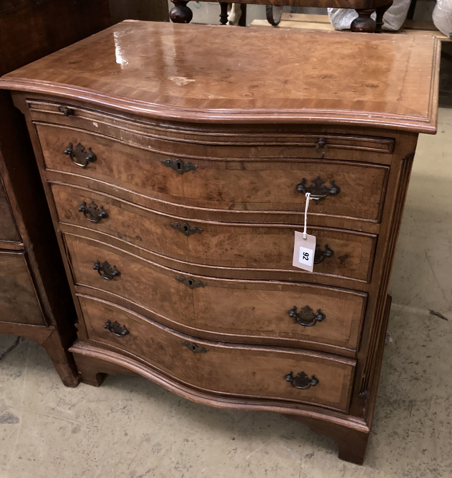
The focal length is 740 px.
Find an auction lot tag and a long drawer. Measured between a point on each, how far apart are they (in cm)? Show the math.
Auction lot tag: at (304, 251), depth ≈ 133.3 cm
Long drawer: at (220, 176), depth ≈ 129.3 cm
Gap across the image ≈ 20.2 cm
Depth gap = 133.3 - 129.3 = 4.0 cm
Total distance = √(gap across the image² + depth gap²) = √(20.2² + 4.0²) = 20.6 cm
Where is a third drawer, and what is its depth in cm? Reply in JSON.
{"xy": [222, 300], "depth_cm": 144.7}
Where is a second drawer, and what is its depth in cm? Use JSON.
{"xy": [216, 238], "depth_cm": 136.7}
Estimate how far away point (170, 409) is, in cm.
172.4
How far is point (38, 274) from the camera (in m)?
1.59
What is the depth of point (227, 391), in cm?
157.2
